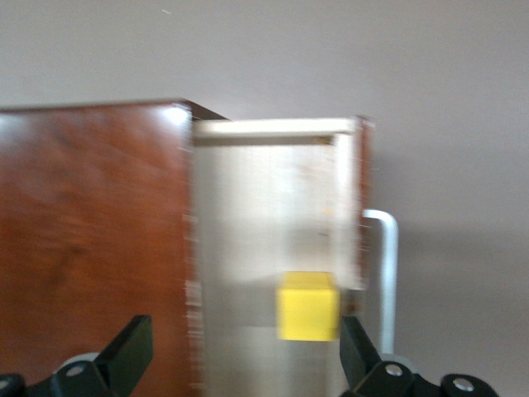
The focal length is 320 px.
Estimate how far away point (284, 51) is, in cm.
42.1
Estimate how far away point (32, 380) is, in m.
0.287
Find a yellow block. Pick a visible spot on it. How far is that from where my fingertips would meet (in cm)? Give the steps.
Where the fingertips would meet: pixel (246, 323), depth ≈ 16.4 cm
Yellow block: pixel (307, 297), depth ≈ 26.4 cm
Ahead = object depth - fingertip depth = 26.4 - 16.4 = 10.0 cm
Right of the fingertips ≈ 4.4 cm
Down from the fingertips ≈ 1.6 cm
Total distance = √(ahead² + right² + down²) = √(10.0² + 4.4² + 1.6²) = 11.0 cm
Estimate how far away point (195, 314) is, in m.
0.261
